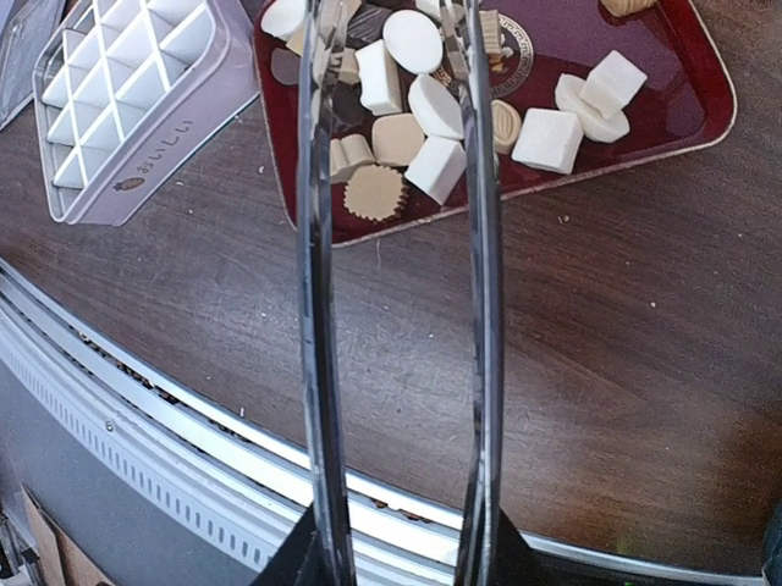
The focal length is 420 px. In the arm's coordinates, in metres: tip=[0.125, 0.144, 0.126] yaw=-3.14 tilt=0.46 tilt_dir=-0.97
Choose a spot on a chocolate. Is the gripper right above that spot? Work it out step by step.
Chocolate: pixel (364, 27)
Where the gripper would land: (466, 386)
Offset right in the image ~ -0.045 m
Offset up in the image ~ 0.190 m
Image right, in the arm's axes = (cos(yaw), sin(yaw)) = (cos(-3.14), sin(-3.14)) = (-1.000, -0.002)
Image up, in the arm's axes = (-sin(yaw), cos(yaw)) = (0.002, -1.000)
Move = offset right * image right + offset up * image up = -0.045 * (-1.000, -0.002) + 0.190 * (0.002, -1.000) = (0.045, -0.190) m
New position = tip + move = (0.125, 0.144) + (0.045, -0.190) = (0.170, -0.046) m
Length of the move = sqrt(0.045**2 + (-0.190)**2) = 0.195 m
Lined up (within 0.02 m)? 0.195 >= 0.02, so no
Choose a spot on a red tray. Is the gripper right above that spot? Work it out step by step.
Red tray: pixel (682, 112)
Where the gripper would land: (466, 386)
Offset right in the image ~ 0.119 m
Offset up in the image ~ 0.140 m
Image right, in the arm's axes = (cos(yaw), sin(yaw)) = (cos(-3.14), sin(-3.14)) = (-1.000, -0.002)
Image up, in the arm's axes = (-sin(yaw), cos(yaw)) = (0.002, -1.000)
Move = offset right * image right + offset up * image up = 0.119 * (-1.000, -0.002) + 0.140 * (0.002, -1.000) = (-0.119, -0.140) m
New position = tip + move = (0.125, 0.144) + (-0.119, -0.140) = (0.006, 0.004) m
Length of the move = sqrt((-0.119)**2 + (-0.140)**2) = 0.184 m
Lined up (within 0.02 m)? 0.184 >= 0.02, so no
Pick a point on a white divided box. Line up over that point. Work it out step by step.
White divided box: pixel (135, 76)
Where the gripper would land: (466, 386)
Offset right in the image ~ -0.186 m
Offset up in the image ~ 0.185 m
Image right, in the arm's axes = (cos(yaw), sin(yaw)) = (cos(-3.14), sin(-3.14)) = (-1.000, -0.002)
Image up, in the arm's axes = (-sin(yaw), cos(yaw)) = (0.002, -1.000)
Move = offset right * image right + offset up * image up = -0.186 * (-1.000, -0.002) + 0.185 * (0.002, -1.000) = (0.186, -0.185) m
New position = tip + move = (0.125, 0.144) + (0.186, -0.185) = (0.311, -0.041) m
Length of the move = sqrt(0.186**2 + (-0.185)**2) = 0.262 m
Lined up before moving (within 0.02 m)? 0.262 >= 0.02, so no
